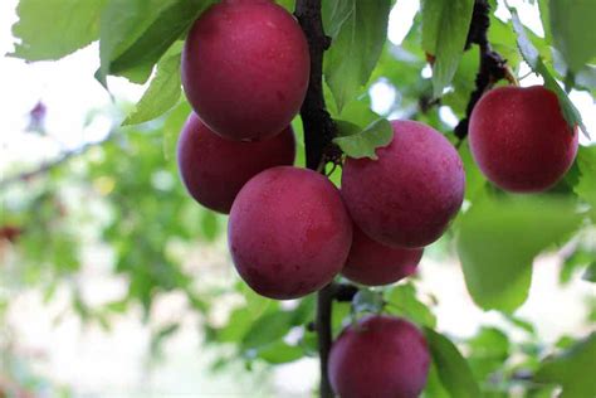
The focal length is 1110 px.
In this picture, how far from the camera is the green leaf at x=546, y=74? In m, please.

Its depth is about 0.394 m.

